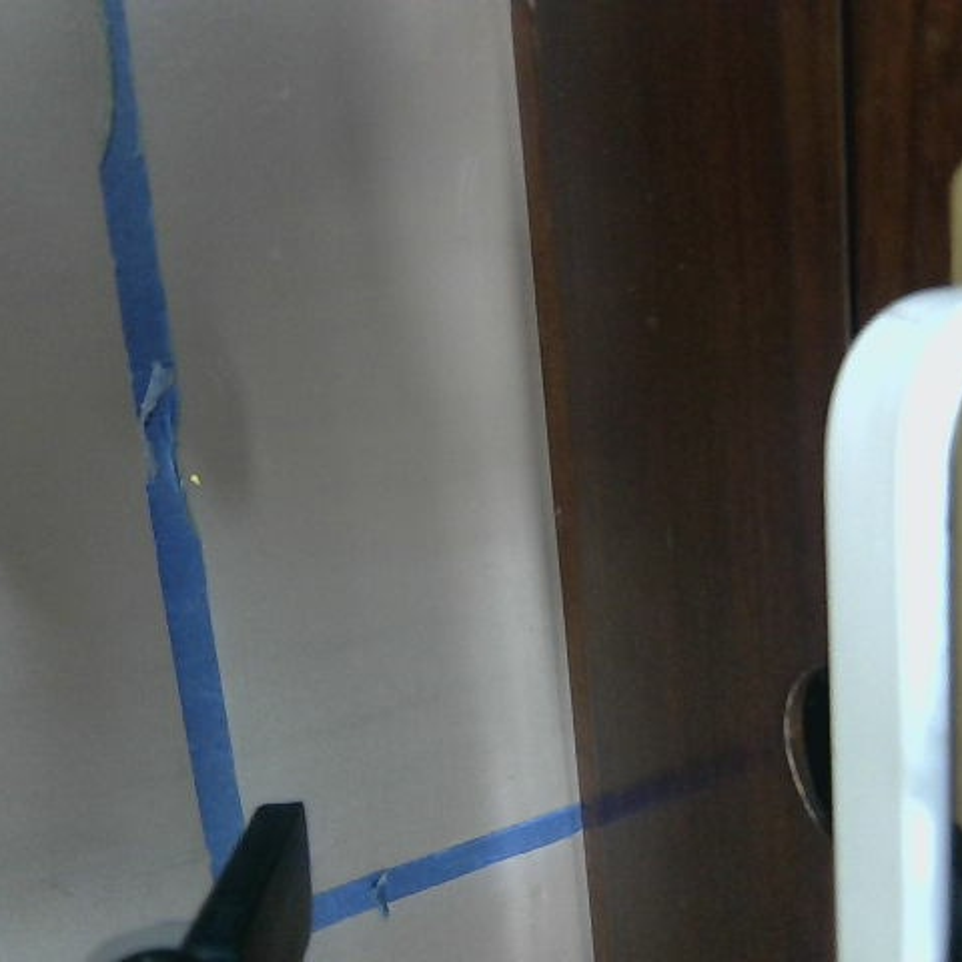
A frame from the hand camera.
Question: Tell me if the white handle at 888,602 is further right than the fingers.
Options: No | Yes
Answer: Yes

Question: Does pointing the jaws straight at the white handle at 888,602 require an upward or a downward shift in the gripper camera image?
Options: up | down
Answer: up

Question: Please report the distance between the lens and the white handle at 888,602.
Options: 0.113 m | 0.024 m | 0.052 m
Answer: 0.113 m

